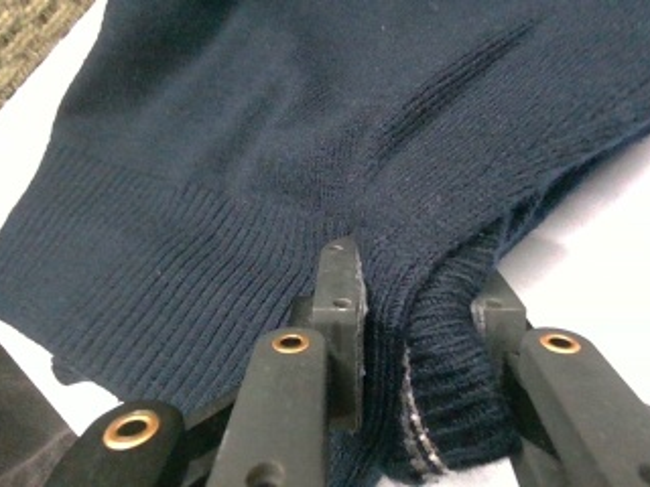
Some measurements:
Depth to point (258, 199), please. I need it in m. 0.153 m or so.
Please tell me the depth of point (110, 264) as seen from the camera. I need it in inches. About 5.9 in.
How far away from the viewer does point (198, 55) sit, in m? Somewhere near 0.207 m.
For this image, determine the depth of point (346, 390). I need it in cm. I'd say 7.3 cm.
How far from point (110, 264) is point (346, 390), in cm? Straight line: 10.7 cm.
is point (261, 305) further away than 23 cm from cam No.
